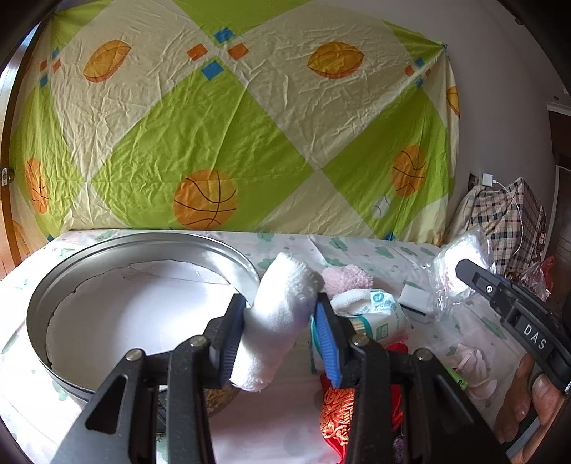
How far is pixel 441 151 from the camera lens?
0.497 m

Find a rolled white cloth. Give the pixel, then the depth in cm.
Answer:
(275,325), 10.7 cm

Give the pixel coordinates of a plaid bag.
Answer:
[507,221]

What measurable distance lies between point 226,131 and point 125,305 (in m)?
0.367

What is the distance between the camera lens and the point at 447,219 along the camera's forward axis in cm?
62.6

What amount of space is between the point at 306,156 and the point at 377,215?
0.884 ft

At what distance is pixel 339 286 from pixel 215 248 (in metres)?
0.180

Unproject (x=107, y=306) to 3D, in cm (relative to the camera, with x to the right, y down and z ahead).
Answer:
(-22.1, 8.0, 20.8)

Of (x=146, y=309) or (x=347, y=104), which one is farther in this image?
(x=347, y=104)

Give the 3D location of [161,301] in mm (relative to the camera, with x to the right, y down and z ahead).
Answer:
(-151, 74, 245)

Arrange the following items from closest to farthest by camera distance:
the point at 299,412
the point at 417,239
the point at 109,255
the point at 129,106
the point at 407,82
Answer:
the point at 299,412 → the point at 109,255 → the point at 129,106 → the point at 407,82 → the point at 417,239

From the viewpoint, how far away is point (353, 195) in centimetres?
54.1

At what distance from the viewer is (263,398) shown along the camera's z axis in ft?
0.503

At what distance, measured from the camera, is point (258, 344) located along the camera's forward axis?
107 millimetres

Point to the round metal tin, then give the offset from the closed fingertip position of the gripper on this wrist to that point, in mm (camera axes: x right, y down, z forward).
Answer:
(143, 246), offset (-222, -30, 177)

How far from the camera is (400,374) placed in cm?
6.0

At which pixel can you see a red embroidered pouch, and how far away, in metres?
(335, 410), 0.120 metres

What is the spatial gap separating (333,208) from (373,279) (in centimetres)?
23.8

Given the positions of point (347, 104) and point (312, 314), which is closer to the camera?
point (312, 314)

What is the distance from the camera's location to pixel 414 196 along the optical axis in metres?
0.561

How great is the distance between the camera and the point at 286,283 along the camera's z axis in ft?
0.373
